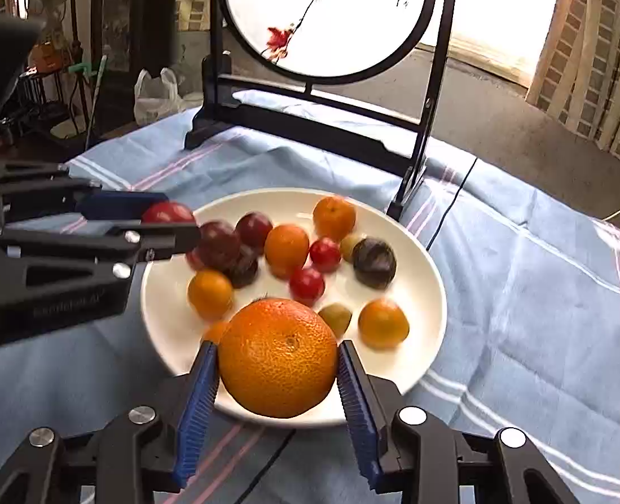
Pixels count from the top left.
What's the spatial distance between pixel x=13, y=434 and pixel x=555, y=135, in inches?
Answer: 49.5
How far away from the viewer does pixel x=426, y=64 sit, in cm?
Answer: 93.3
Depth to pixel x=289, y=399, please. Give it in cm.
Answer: 10.3
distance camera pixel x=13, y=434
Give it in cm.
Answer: 16.1
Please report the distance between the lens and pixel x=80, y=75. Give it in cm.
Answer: 155.9
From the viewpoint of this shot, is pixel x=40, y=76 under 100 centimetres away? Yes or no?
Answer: No.
